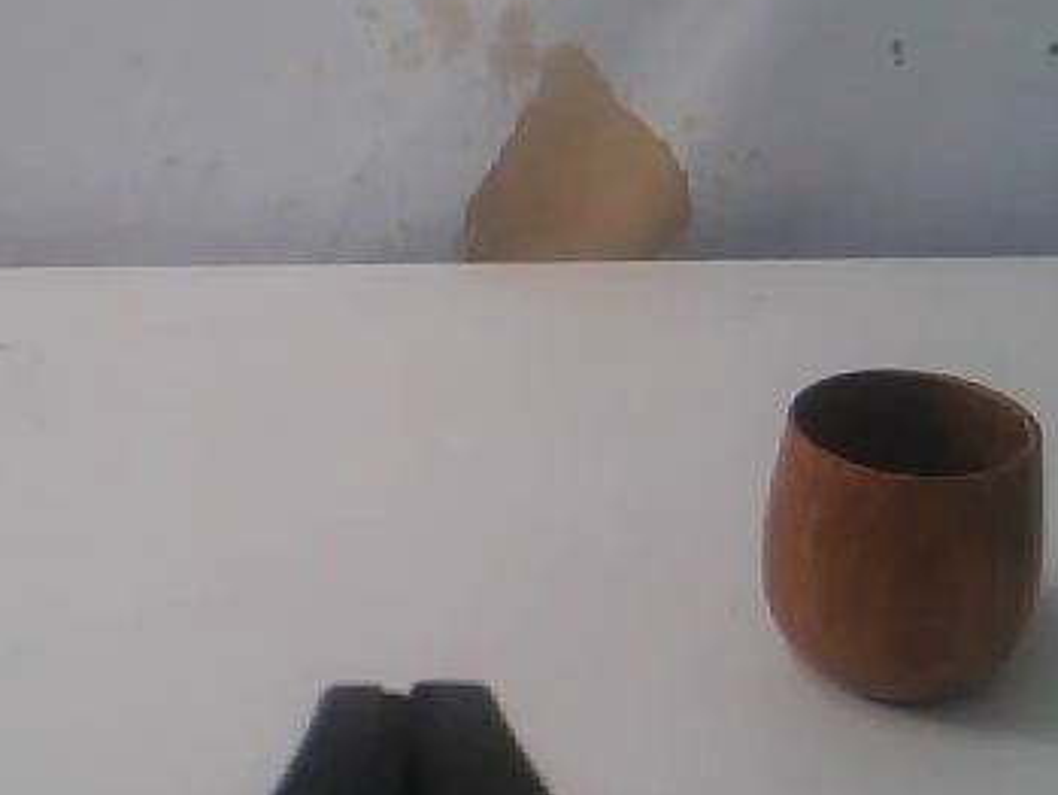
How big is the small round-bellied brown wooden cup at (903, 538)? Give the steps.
Physical size: about 9.1 cm
Opposite edges: (903, 371), (903, 699)
Size in pixels = 699 - 371 = 328 px
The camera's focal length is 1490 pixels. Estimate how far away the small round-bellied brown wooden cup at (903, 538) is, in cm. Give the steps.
Distance = focal length * physical size / size in pixels = 1490 * 9.1 / 328 = 41.3 cm
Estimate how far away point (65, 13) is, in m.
0.671
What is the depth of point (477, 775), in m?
0.101
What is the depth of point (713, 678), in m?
0.429
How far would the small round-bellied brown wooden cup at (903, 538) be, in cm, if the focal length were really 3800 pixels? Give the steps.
Distance = focal length * physical size / size in pixels = 3800 * 9.1 / 328 = 105.4 cm
